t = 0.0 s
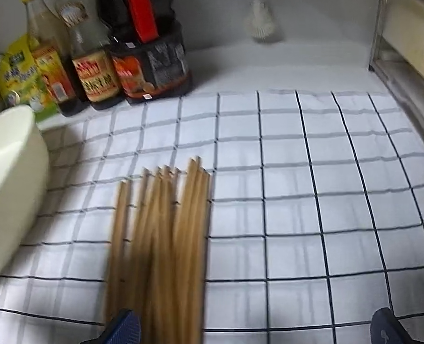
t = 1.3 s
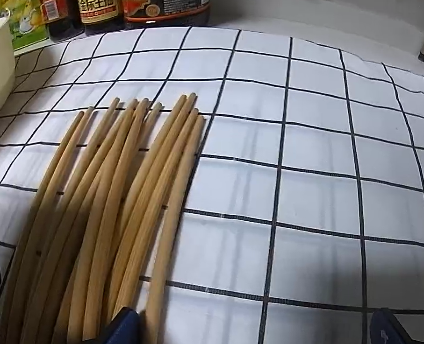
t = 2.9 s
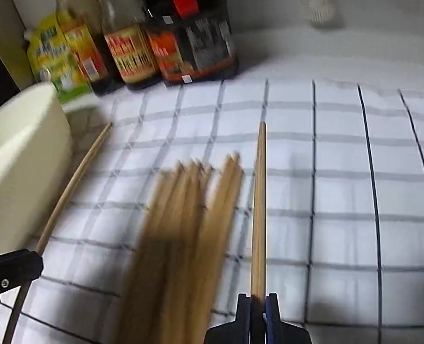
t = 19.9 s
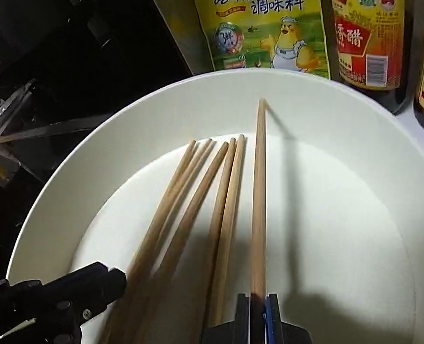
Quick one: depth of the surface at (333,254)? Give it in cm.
15.1

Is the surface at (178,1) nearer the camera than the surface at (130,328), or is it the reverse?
surface at (130,328)

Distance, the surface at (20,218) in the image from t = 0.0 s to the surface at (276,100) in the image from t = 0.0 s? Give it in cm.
31.9

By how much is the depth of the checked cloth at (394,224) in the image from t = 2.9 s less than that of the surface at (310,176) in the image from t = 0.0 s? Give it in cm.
9.3

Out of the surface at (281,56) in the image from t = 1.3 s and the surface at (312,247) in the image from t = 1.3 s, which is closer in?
surface at (312,247) in the image from t = 1.3 s

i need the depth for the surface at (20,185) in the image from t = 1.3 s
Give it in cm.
16.6

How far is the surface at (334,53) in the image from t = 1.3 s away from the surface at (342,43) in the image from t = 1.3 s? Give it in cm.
9.2

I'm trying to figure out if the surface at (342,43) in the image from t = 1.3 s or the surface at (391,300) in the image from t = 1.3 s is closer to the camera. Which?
surface at (391,300) in the image from t = 1.3 s

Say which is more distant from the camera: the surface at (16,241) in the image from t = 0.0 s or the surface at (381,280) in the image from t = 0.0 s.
surface at (16,241) in the image from t = 0.0 s

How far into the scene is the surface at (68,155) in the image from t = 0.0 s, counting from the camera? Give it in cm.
36.7

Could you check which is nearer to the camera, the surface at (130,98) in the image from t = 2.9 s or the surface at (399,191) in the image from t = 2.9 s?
surface at (399,191) in the image from t = 2.9 s

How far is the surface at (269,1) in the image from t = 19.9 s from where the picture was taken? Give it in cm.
23.8

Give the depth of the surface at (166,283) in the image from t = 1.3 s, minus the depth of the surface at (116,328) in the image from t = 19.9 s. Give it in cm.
-4.8

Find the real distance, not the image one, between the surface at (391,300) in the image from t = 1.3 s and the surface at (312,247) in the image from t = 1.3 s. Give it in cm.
4.8

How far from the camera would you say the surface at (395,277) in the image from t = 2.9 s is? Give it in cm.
14.5

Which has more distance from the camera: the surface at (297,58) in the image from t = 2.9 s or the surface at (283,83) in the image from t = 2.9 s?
surface at (297,58) in the image from t = 2.9 s

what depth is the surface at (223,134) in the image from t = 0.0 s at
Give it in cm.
31.6

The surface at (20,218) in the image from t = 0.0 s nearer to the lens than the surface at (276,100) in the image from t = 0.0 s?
yes

